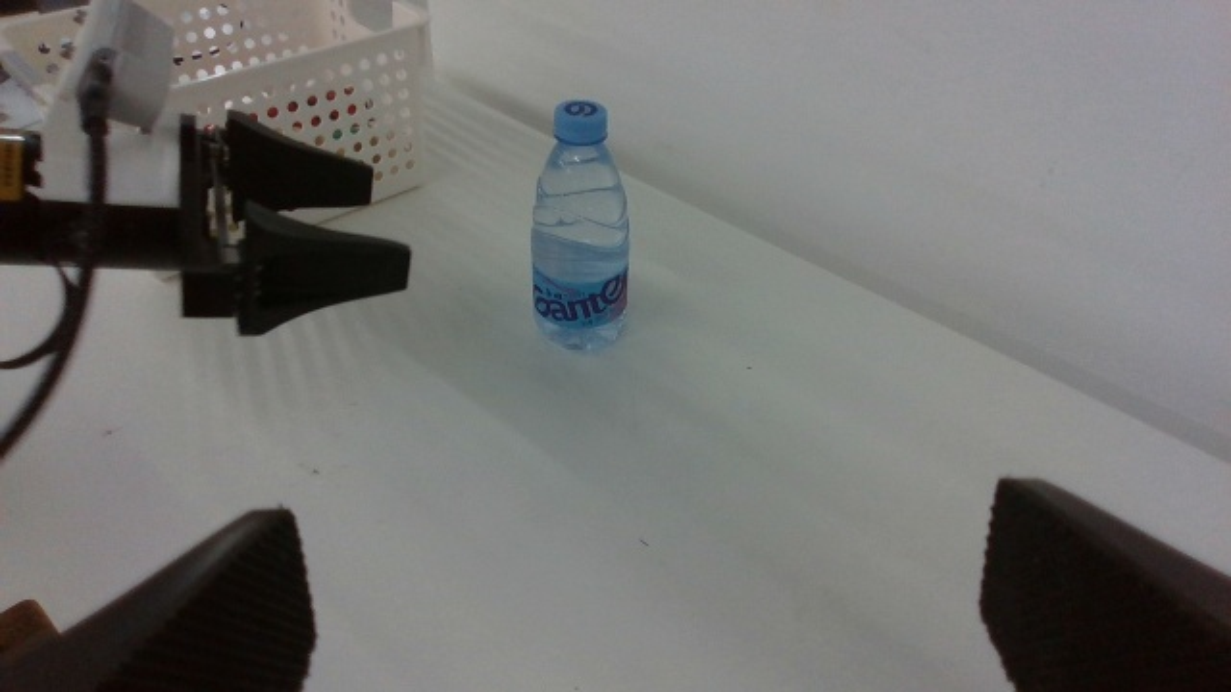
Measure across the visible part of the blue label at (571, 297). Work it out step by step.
True size: about 6.1 cm
Endpoints: (535, 297), (626, 297)
Size in pixels = 626 - 535 = 91 px
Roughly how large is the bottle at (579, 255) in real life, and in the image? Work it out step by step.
True size: about 16.8 cm
Endpoints: (579, 100), (579, 348)
Size in pixels = 348 - 100 = 248 px
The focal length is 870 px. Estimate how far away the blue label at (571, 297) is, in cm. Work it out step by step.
Depth = focal length * true size / size in pixels = 870 * 6.1 / 91 = 58.3 cm
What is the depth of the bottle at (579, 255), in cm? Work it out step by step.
Depth = focal length * true size / size in pixels = 870 * 16.8 / 248 = 58.9 cm
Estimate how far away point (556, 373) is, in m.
0.585
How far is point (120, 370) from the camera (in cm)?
56.7
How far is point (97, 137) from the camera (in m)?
0.320
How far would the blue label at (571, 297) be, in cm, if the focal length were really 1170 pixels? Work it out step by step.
Depth = focal length * true size / size in pixels = 1170 * 6.1 / 91 = 78.4 cm
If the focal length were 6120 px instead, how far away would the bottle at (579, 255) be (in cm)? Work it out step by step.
Depth = focal length * true size / size in pixels = 6120 * 16.8 / 248 = 414.6 cm
